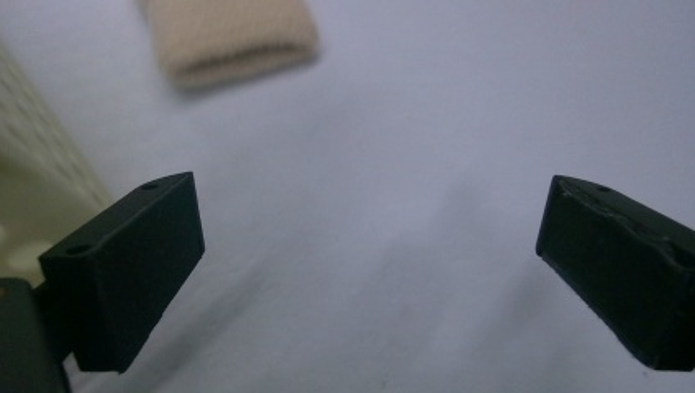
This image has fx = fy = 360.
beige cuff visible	1
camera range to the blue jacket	Not in this picture
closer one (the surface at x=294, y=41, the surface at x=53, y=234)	The surface at x=53, y=234
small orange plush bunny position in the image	Not visible
